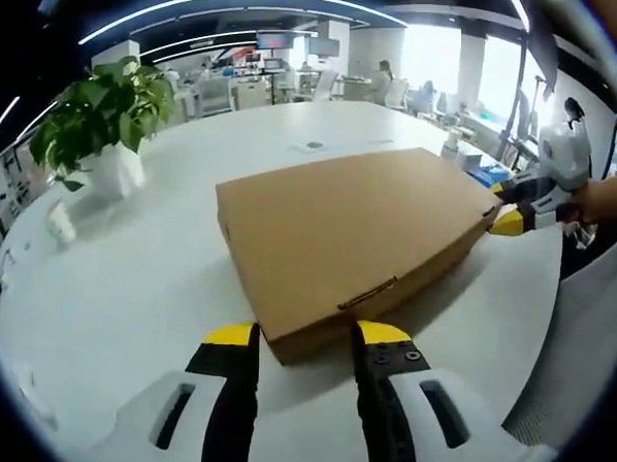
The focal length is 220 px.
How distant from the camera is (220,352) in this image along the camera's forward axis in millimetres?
78

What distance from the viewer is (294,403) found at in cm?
13.4

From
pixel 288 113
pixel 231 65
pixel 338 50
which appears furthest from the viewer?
pixel 231 65

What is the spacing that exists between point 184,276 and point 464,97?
525.6 cm

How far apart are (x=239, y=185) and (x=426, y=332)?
0.228 meters

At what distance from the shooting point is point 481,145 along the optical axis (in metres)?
1.719

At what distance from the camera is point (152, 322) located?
6.81 inches

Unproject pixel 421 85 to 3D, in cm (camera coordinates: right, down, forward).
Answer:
(228.2, -292.7, 321.9)

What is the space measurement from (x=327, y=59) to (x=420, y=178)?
3.968 meters

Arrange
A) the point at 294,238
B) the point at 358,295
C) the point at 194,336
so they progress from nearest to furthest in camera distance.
the point at 358,295 < the point at 294,238 < the point at 194,336

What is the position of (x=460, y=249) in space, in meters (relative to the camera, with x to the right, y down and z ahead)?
(0.137, 0.017, 0.162)

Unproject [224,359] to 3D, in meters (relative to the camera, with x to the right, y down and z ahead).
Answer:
(-0.034, 0.052, 0.073)

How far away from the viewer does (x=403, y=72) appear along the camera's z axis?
389.9cm

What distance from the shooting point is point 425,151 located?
267 mm

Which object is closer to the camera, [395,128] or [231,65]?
[395,128]

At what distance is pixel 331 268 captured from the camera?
0.121m

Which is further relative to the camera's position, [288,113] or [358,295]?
[288,113]

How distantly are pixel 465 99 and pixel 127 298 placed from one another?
204.79 inches

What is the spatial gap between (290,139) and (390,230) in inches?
18.38

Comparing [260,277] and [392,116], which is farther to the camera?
[392,116]

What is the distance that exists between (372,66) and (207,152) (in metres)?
6.080

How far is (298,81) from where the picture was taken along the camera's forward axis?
13.132 ft

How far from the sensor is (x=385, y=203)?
0.550 feet
